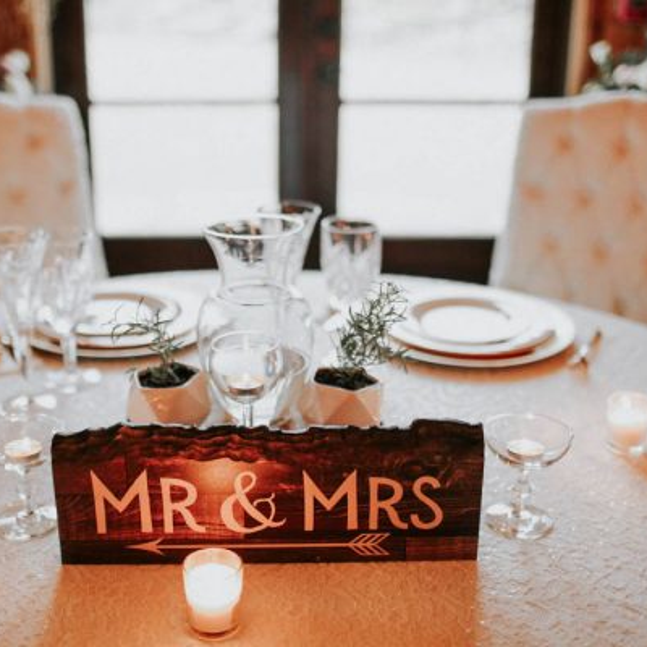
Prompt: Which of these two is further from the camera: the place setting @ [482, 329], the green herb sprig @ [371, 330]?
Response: the place setting

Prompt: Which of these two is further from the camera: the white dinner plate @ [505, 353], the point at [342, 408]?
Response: the white dinner plate @ [505, 353]

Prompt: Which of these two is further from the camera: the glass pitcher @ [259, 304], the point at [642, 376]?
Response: the point at [642, 376]

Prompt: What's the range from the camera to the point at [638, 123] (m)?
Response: 2.694 meters

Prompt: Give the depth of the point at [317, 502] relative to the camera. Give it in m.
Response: 1.679 meters

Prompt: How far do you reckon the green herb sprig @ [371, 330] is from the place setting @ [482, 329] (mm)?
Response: 486 millimeters

